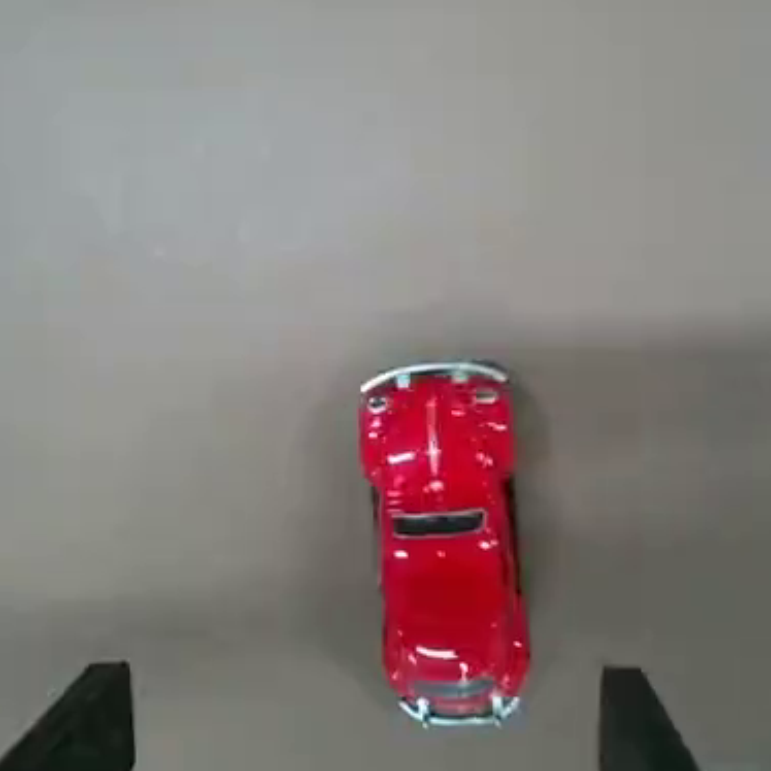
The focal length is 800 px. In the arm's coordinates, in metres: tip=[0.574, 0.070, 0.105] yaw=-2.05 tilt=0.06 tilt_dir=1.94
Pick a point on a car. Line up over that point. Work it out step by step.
Car: pixel (440, 534)
Spot straight below the gripper: (401, 547)
Offset right in the picture: about 0.011 m
Offset up in the picture: about 0.005 m
Picture right, in the arm's axes = (cos(yaw), sin(yaw)) = (cos(-2.05), sin(-2.05)) = (-0.461, -0.887)
Picture up, in the arm's axes = (-sin(yaw), cos(yaw)) = (0.887, -0.461)
Move = offset right * picture right + offset up * picture up = 0.011 * (-0.461, -0.887) + 0.005 * (0.887, -0.461) = (-0.001, -0.012) m
Target = tip + move = (0.574, 0.070) + (-0.001, -0.012) = (0.573, 0.058) m
Distance to move = sqrt((-0.001)^2 + (-0.012)^2) = 0.012 m
Lined up before the move (within 0.02 m)? 0.012 < 0.02, so yes
